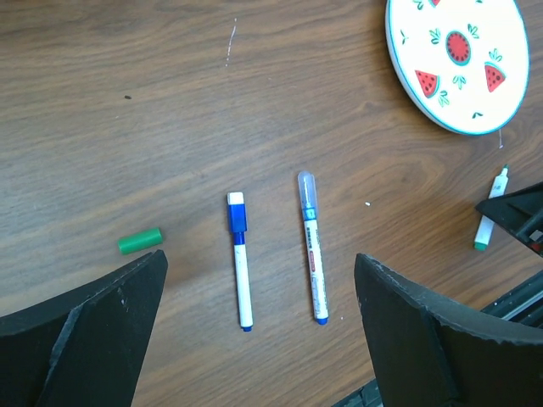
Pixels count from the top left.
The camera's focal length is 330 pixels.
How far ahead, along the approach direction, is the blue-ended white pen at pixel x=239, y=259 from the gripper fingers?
6.6 cm

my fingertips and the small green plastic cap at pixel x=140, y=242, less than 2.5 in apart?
no

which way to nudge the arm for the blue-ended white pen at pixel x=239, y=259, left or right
left

